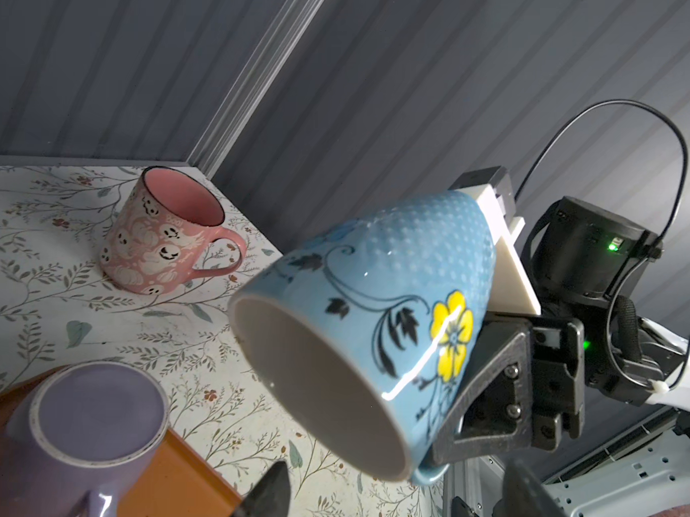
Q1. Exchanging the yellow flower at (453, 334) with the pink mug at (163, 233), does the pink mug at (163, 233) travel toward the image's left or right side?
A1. right

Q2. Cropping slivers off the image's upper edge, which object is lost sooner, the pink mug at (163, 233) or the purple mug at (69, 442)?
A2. the pink mug

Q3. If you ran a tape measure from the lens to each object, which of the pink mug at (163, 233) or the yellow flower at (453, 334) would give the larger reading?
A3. the pink mug

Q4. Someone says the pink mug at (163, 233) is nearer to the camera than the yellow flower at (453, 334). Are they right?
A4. no

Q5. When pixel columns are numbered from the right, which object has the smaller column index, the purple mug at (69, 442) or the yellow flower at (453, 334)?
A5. the yellow flower

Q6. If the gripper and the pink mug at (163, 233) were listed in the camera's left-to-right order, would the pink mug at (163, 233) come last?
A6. no

